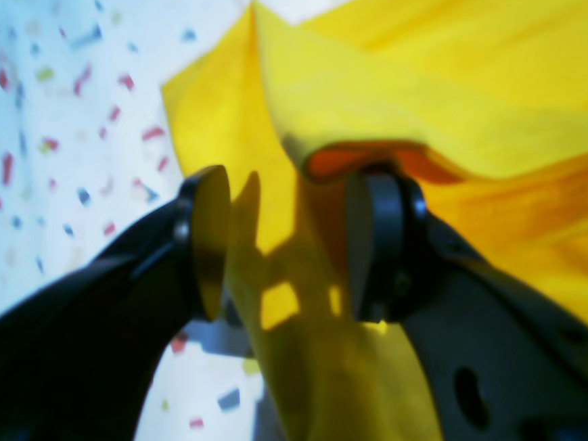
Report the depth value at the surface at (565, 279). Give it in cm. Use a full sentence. The distance from the camera to the surface at (565, 279) is 12.4cm.
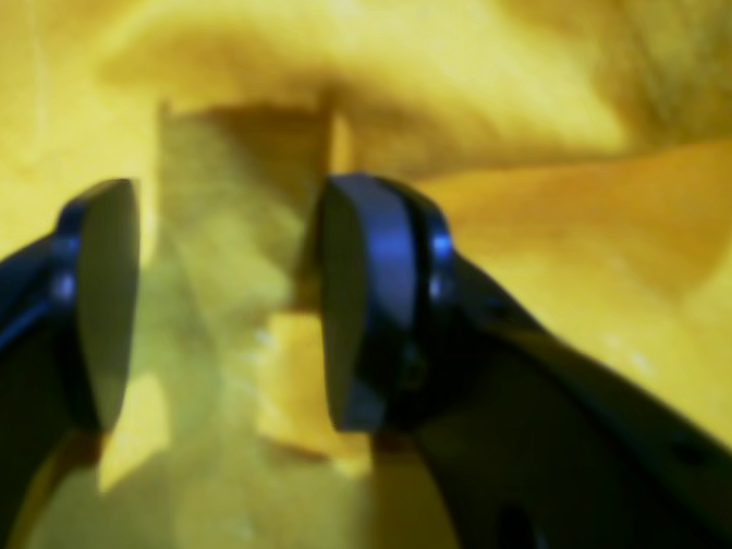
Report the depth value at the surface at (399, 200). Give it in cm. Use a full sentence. The distance from the camera to the surface at (399, 200) is 9.1cm.
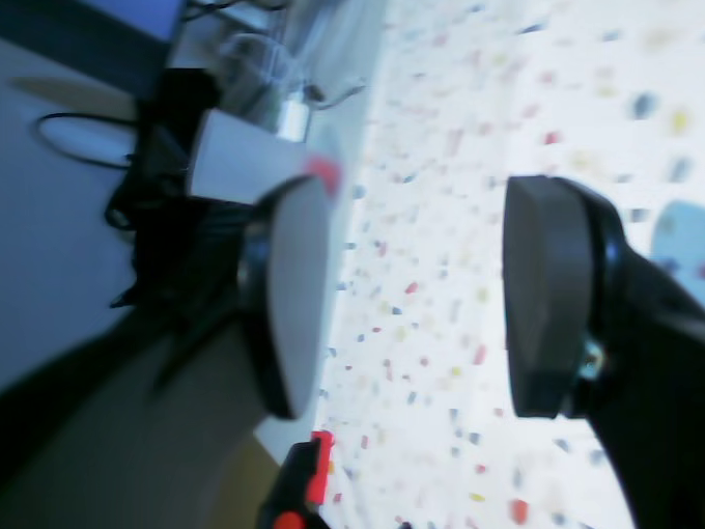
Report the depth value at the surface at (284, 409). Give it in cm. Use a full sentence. The distance from the camera to the surface at (284, 409) is 10.2cm.
